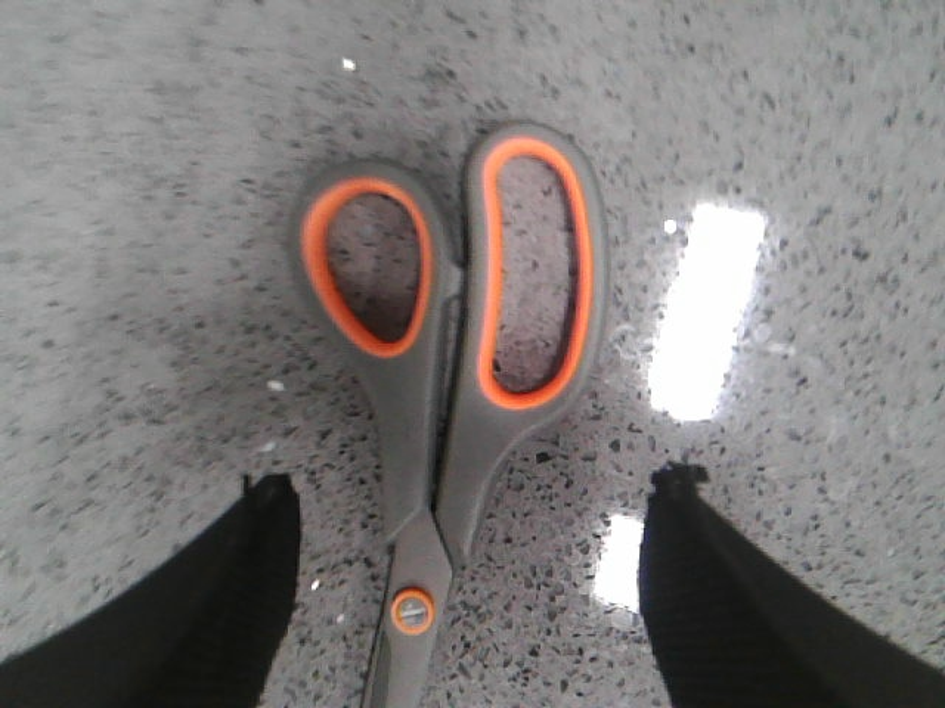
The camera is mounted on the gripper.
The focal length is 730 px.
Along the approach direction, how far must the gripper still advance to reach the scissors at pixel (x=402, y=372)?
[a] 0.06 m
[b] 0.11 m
[a] 0.06 m
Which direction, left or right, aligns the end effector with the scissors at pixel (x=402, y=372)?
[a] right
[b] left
[b] left
